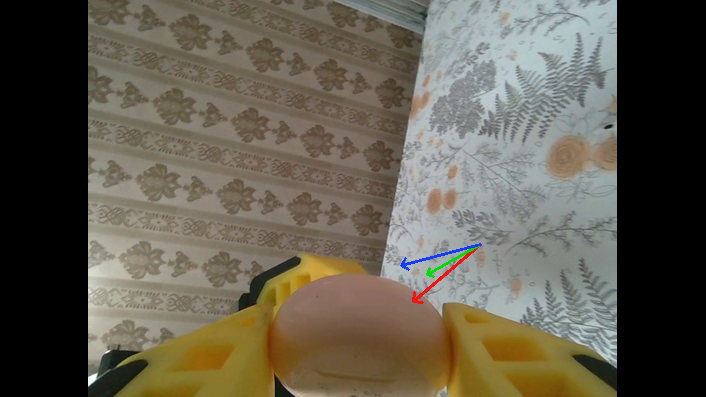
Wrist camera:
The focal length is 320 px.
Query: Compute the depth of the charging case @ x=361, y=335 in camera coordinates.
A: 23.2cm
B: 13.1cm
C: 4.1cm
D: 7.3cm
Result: D
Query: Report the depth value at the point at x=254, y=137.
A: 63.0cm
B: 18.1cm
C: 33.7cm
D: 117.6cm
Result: A
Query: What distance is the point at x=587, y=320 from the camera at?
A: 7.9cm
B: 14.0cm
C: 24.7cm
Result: C
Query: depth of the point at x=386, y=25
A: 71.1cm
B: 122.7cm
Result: A
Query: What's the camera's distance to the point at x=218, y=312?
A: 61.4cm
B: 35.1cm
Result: A
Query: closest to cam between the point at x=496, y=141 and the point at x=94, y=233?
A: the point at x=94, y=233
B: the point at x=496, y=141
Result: B
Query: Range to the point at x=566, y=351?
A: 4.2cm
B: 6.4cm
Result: B
